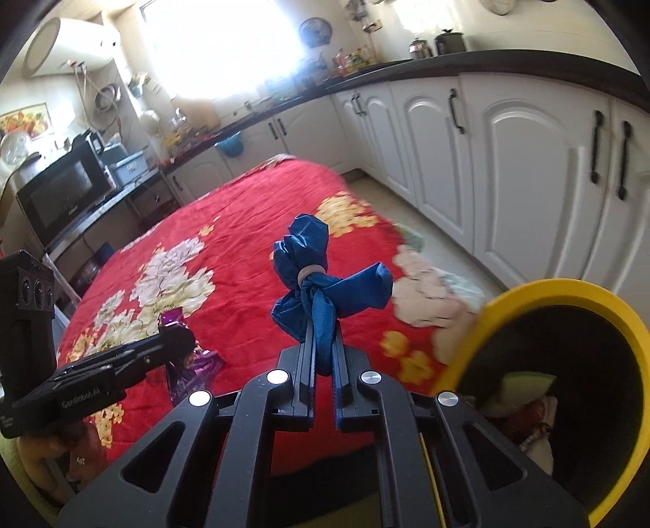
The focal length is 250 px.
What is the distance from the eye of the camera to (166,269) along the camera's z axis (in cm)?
36.8

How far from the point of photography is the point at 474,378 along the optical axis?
0.636 feet

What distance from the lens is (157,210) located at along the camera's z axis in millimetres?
1431

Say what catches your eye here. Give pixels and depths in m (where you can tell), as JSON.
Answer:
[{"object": "microwave", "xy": [61, 190]}, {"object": "dark counter", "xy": [447, 61]}, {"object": "yellow-rimmed bin", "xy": [540, 296]}, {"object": "purple wrapper", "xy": [195, 365], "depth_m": 0.140}]

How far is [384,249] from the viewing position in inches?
8.37

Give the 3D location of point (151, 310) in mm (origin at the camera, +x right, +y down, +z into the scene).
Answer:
(-245, 63, 291)

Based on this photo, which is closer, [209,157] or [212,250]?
[212,250]

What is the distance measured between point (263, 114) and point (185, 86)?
96.1 centimetres

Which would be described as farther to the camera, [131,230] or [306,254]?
[131,230]

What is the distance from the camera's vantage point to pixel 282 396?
7.3 centimetres

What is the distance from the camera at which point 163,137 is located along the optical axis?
5.304ft

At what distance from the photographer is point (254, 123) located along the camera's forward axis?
4.565 ft

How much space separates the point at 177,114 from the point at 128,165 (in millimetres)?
611

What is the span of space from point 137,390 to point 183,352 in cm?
13.5

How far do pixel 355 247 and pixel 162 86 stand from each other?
2401mm

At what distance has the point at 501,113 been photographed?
351 millimetres

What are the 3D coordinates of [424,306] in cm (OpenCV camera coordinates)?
(7.2, 2.8, 16.5)

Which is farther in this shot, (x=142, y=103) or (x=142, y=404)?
(x=142, y=103)
